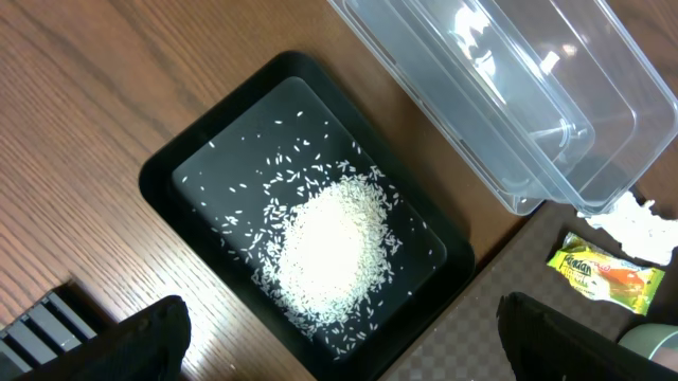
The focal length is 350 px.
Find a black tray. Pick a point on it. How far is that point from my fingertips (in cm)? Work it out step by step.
Where the fingertips would meet: pixel (338, 312), depth ≈ 9.5 cm
Black tray: pixel (213, 160), depth ≈ 32.6 cm
Ahead = object depth − fingertip depth = 32.6 − 9.5 = 23.1 cm
Right of the fingertips ≈ -12.1 cm
Down from the fingertips ≈ -6.3 cm
Straight-line distance = √(ahead² + right² + down²) = √(23.1² + (-12.1)² + (-6.3)²) = 26.8 cm
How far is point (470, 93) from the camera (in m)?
0.285
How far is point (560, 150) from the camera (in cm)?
38.0
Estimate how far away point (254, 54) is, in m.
0.336
